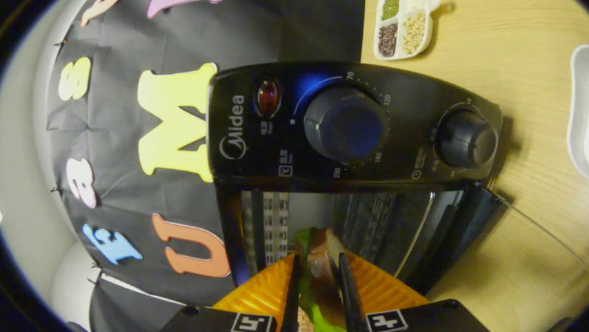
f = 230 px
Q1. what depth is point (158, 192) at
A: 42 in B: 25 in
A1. B: 25 in

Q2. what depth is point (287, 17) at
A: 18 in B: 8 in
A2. A: 18 in

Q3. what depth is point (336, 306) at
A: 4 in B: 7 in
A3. A: 4 in

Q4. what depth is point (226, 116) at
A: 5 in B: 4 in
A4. B: 4 in

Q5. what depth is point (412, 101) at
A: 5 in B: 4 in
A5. B: 4 in

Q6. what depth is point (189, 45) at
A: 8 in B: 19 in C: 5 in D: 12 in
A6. B: 19 in

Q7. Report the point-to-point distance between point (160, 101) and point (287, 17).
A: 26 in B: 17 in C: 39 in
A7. B: 17 in

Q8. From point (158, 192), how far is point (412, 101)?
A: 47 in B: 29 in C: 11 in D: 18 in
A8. B: 29 in

